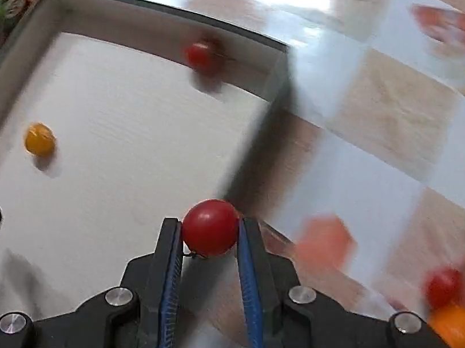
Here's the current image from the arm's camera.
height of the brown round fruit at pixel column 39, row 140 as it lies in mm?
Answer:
About 24 mm.
